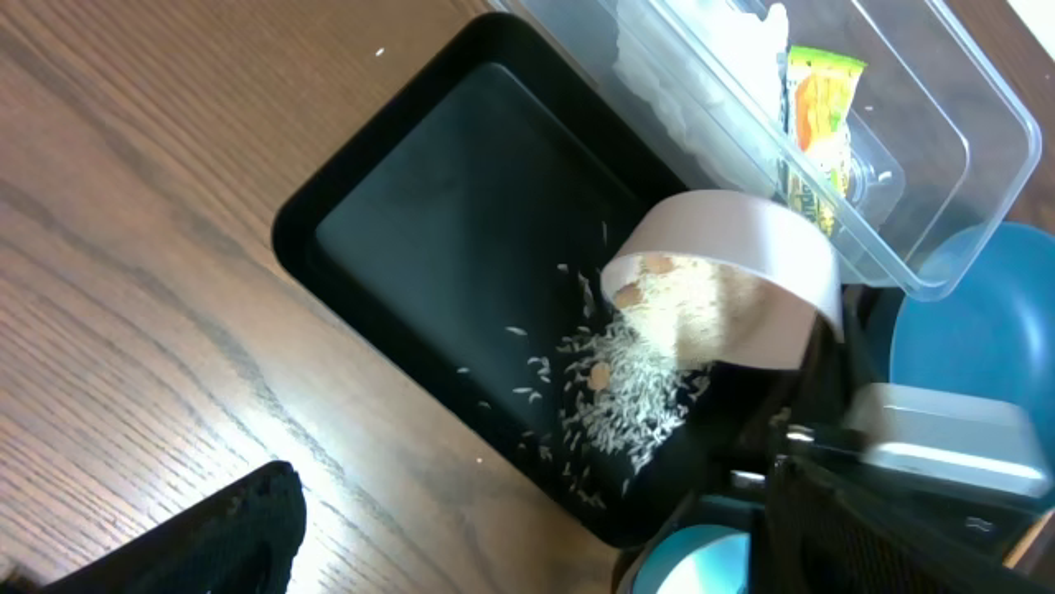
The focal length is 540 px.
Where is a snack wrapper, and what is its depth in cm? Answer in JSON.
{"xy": [821, 71], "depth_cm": 33.8}
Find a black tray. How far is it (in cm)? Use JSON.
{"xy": [478, 190], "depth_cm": 32.7}
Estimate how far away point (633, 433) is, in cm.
34.4
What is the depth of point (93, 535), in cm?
27.6
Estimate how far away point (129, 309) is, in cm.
28.2
